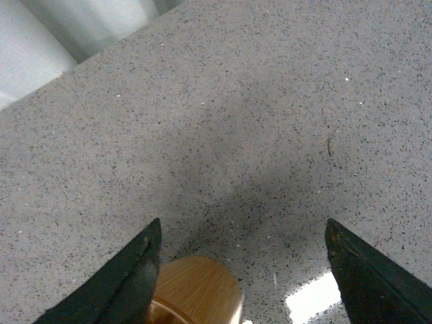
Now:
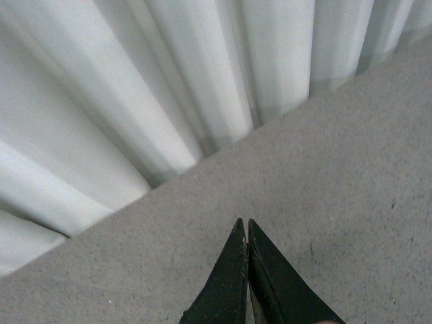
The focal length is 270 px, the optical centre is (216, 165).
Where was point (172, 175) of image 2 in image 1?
[110, 43]
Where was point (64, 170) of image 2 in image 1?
out of view
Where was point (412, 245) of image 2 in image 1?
out of view
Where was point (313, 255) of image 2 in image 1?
[331, 156]
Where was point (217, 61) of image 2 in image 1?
out of view
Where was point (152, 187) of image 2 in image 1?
[79, 62]
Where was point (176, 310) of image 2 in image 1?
[123, 240]
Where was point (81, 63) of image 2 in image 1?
out of view
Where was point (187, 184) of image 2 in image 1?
[134, 54]
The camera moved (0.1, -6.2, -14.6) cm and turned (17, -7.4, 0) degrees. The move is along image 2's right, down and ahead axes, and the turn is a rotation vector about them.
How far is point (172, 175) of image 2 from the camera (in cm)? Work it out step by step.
Same point in image 1: (110, 43)
Lens distortion: small
With the camera's turn undone = (110, 43) rotated by (-17, 7.4, 0) degrees = (155, 133)
Shift in y = 133 − 175 = -42 px
Pixels from centre = 133 − 165 = -32 px
Depth = (focal length × move down − pixels from centre × move ahead) / shift = (270 × (-6.2) − (-32) × (-14.6)) / (-42) = (-1674 − 467.2) / (-42) = -2141.2 / (-42) = 51.0 cm
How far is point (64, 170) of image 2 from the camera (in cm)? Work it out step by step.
Same point in image 1: out of view, so can't triangulate
Depth by eye ≈ 34.8 cm
